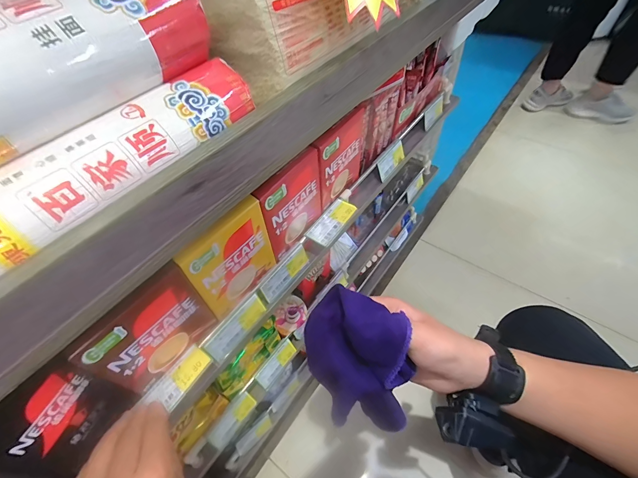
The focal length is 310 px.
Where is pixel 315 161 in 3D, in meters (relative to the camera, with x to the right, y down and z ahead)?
(-0.003, -0.093, 0.375)

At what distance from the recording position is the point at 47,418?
0.814 feet

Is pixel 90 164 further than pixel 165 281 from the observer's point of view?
No

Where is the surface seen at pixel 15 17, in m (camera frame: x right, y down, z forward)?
(-0.160, -0.117, 0.165)

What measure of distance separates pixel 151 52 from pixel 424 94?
533mm

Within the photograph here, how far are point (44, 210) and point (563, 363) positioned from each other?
432 millimetres

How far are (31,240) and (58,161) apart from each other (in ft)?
0.156

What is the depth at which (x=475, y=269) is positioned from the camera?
104.1 centimetres

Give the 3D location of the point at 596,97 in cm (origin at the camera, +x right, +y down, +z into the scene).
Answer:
(138.8, -70.8, 156.3)

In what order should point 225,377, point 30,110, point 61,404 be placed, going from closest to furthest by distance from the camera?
point 30,110 → point 61,404 → point 225,377

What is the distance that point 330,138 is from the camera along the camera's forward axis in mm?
376

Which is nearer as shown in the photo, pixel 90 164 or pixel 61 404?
pixel 90 164

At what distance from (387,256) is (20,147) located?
34.50 inches

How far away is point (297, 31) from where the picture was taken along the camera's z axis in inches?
10.20

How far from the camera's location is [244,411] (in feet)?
1.635

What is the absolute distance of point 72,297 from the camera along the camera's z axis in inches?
7.31

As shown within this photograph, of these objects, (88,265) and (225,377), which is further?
(225,377)

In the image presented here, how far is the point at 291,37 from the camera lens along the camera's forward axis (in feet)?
0.843

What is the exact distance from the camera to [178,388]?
31.3 cm

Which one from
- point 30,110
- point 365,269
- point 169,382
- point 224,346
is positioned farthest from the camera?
point 365,269

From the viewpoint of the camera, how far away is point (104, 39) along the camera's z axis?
0.184 meters

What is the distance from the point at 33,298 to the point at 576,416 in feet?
1.390

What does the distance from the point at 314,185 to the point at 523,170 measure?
1.342m
